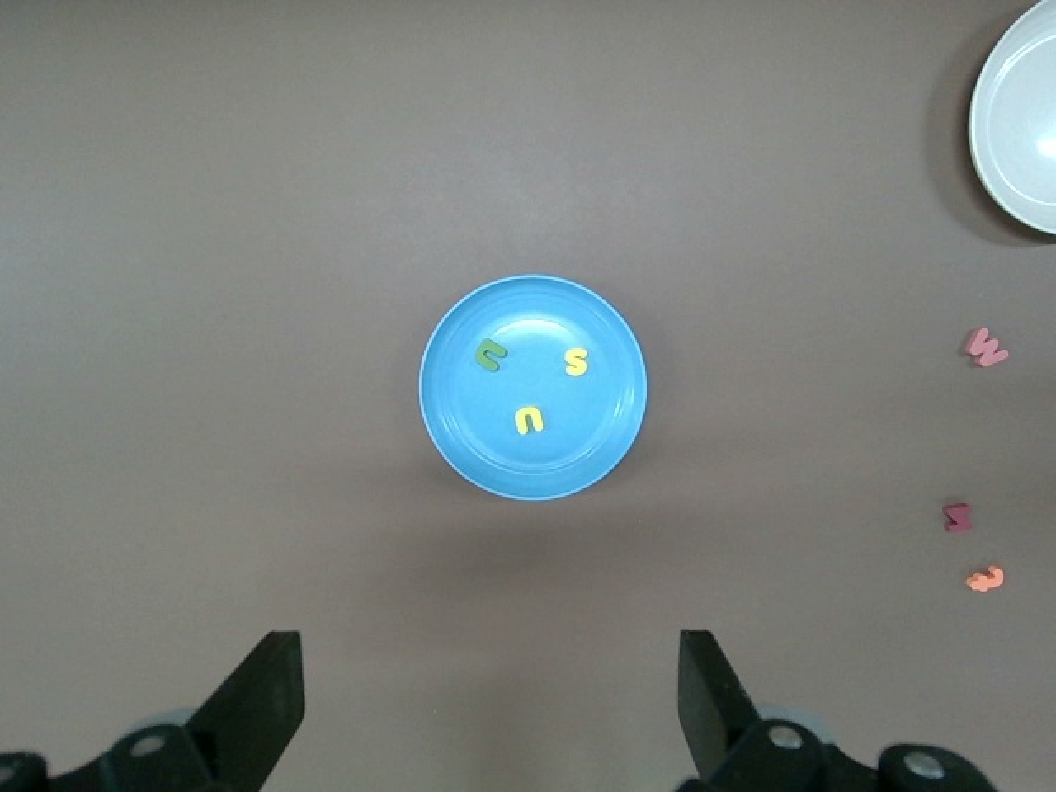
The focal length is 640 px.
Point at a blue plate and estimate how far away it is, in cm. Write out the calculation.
Position in the image: (533, 367)
Edges: (419, 387), (645, 387)
Size in the image = 645 - 419 = 226 px
True size ≈ 19.6 cm
Distance = focal length × true size / size in the image = 640 × 19.6 / 226 = 55.5 cm
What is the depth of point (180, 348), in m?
0.578
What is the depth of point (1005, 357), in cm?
56.4
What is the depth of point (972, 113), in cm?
52.6
